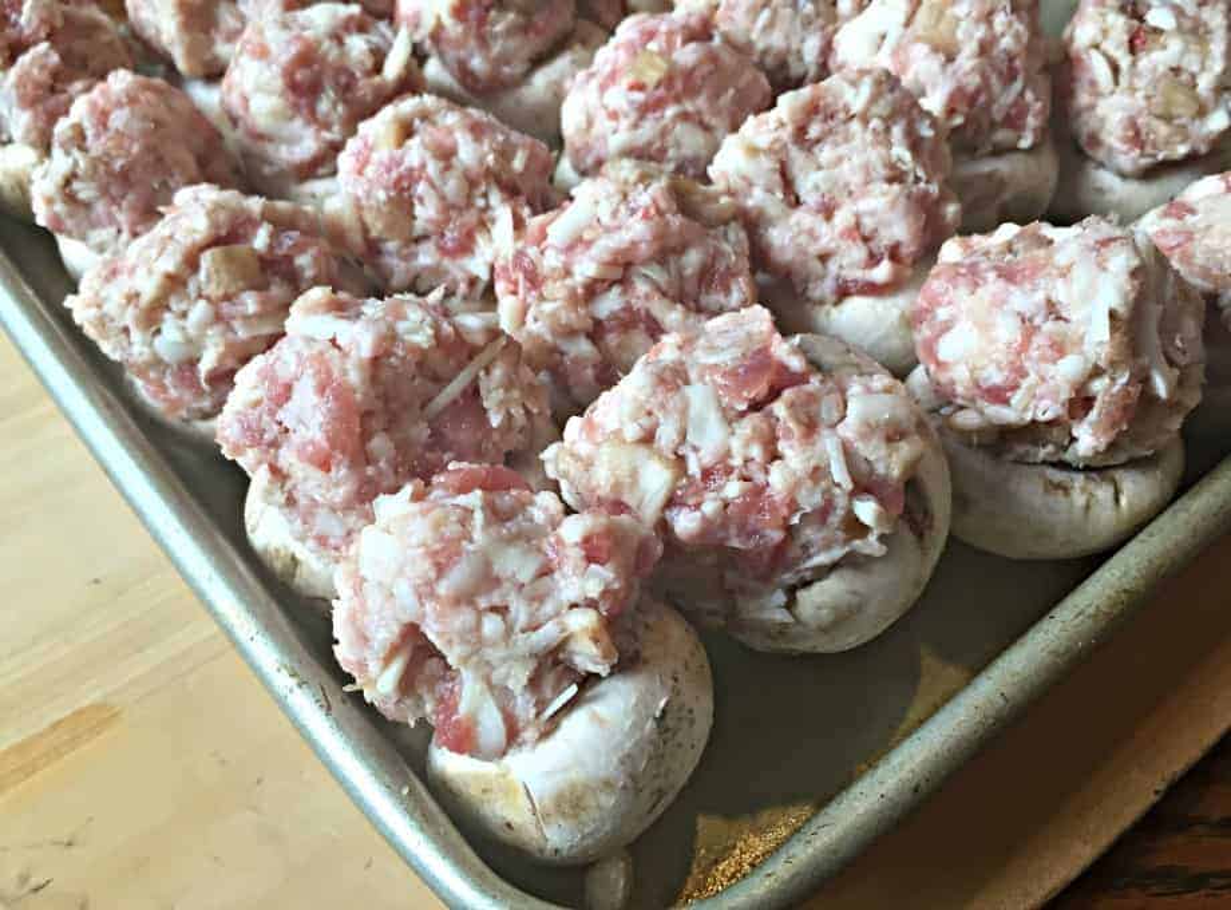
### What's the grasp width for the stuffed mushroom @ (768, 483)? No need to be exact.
48 mm

